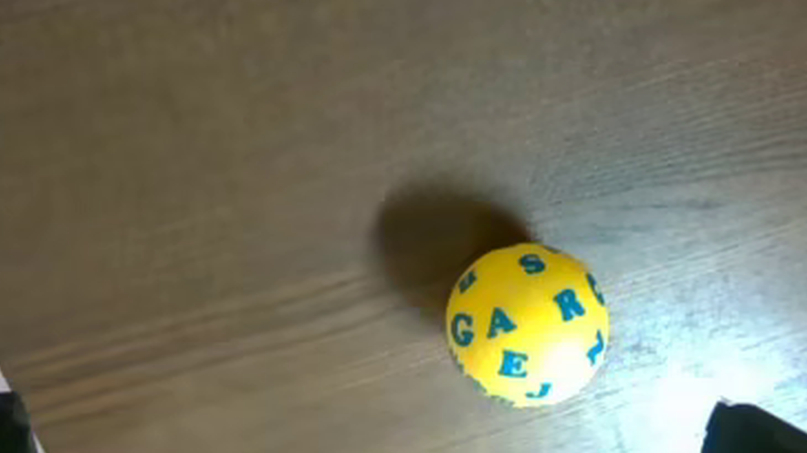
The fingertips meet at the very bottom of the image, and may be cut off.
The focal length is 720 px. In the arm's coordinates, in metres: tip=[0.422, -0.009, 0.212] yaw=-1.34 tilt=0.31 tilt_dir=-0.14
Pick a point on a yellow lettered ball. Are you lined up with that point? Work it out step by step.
Yellow lettered ball: pixel (529, 317)
Where the gripper would land: (321, 182)
Offset right in the image ≈ 0.074 m
Offset up in the image ≈ -0.042 m
Image right, in the arm's axes = (cos(yaw), sin(yaw)) = (cos(-1.34), sin(-1.34)) = (0.229, -0.973)
Image up, in the arm's axes = (-sin(yaw), cos(yaw)) = (0.973, 0.229)
Move = offset right × image right + offset up × image up = 0.074 × (0.229, -0.973) + (-0.042) × (0.973, 0.229) = (-0.024, -0.082) m
New position = tip + move = (0.422, -0.009) + (-0.024, -0.082) = (0.398, -0.091) m
Distance to move = √((-0.024)² + (-0.082)²) = 0.085 m
Lined up (within 0.02 m)? 0.085 ≥ 0.02, so no
